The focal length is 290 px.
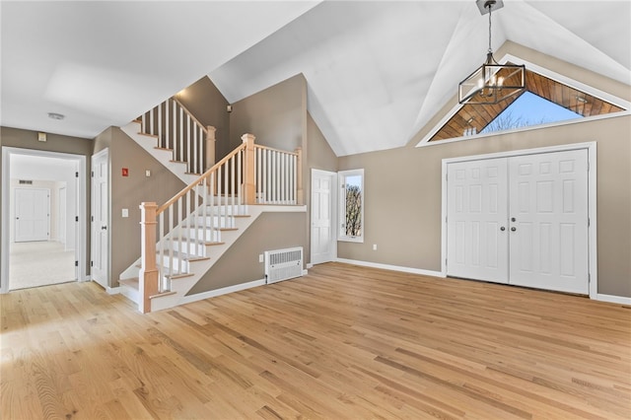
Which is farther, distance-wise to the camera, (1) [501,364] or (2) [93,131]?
(2) [93,131]

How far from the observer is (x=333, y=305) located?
360 centimetres

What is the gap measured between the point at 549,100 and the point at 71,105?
6.30 meters

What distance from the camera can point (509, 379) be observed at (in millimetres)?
2016

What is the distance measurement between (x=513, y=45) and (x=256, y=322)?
5263 millimetres

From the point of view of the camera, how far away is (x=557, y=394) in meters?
1.85

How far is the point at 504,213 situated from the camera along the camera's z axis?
4531 mm

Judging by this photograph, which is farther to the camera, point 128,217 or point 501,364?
point 128,217

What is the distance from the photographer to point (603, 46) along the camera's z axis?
3.22 metres

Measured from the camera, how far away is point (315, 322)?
3.03 metres

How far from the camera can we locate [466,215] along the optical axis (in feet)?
16.0

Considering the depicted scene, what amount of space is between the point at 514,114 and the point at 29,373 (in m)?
6.24

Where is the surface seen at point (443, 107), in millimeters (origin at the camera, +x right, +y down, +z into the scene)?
(2224, -1777, 4992)

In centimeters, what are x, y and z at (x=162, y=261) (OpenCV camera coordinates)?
(-181, 61, 339)

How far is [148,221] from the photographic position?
341cm

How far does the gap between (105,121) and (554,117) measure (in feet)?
20.8

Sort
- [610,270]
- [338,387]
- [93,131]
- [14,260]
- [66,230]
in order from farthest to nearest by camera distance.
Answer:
1. [66,230]
2. [14,260]
3. [93,131]
4. [610,270]
5. [338,387]

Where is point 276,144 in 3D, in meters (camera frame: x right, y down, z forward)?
(-0.78, -1.32, 5.75)

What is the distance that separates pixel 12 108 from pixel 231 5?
3.46m

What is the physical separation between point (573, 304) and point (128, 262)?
609 cm

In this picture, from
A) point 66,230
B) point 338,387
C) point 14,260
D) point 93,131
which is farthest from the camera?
point 66,230

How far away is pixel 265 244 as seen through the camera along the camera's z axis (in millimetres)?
4625

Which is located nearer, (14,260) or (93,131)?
(93,131)
